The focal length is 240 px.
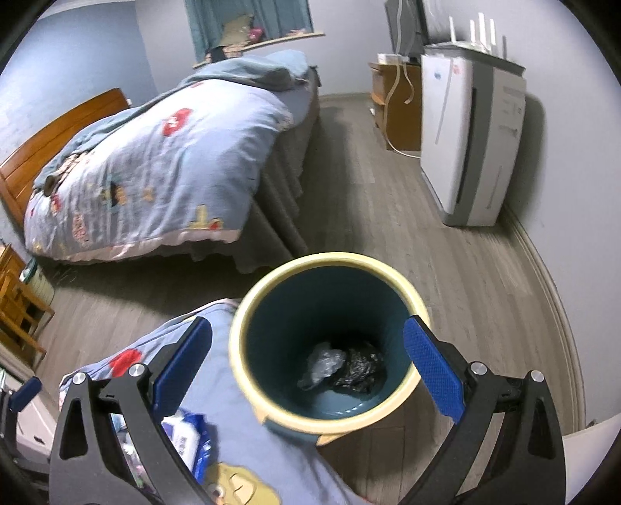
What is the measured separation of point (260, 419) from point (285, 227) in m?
0.402

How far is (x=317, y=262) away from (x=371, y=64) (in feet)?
4.581

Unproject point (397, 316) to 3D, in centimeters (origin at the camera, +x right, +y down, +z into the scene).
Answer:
(13.9, 9.4, 34.0)

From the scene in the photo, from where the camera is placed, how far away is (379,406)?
0.700 ft

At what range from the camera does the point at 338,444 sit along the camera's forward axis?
0.374 m

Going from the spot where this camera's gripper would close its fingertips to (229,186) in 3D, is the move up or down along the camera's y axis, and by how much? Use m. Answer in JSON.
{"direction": "up", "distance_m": 0.135}

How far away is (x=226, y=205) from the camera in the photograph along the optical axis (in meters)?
0.330

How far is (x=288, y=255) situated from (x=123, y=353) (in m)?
0.425

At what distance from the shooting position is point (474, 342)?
1.501ft

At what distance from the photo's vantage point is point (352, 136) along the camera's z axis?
4.632 feet

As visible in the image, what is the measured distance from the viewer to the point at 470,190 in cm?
61.6

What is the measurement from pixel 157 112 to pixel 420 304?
69.3cm

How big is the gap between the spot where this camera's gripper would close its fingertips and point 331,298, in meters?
0.291

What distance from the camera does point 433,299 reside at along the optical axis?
0.568 meters

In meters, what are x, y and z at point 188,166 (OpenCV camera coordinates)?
(-0.193, -0.145, 0.337)

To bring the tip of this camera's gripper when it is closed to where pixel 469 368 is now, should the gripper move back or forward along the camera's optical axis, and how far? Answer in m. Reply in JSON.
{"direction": "back", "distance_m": 0.067}

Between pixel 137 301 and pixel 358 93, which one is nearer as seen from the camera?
pixel 137 301

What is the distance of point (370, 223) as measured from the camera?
31.76 inches

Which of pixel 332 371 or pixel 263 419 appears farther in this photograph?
pixel 332 371

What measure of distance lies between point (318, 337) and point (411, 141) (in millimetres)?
1160

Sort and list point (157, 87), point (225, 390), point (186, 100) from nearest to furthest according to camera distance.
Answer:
point (225, 390) → point (186, 100) → point (157, 87)

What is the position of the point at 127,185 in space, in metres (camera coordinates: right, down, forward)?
(-0.457, -0.177, 0.463)

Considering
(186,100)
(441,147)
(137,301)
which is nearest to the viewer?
(186,100)

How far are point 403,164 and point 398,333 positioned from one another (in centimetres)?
98.6

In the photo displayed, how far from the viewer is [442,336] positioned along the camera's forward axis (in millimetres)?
494

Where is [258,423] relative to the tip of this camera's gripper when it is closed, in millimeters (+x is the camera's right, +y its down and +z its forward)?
(-61, 173, 109)

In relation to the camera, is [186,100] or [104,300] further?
[104,300]
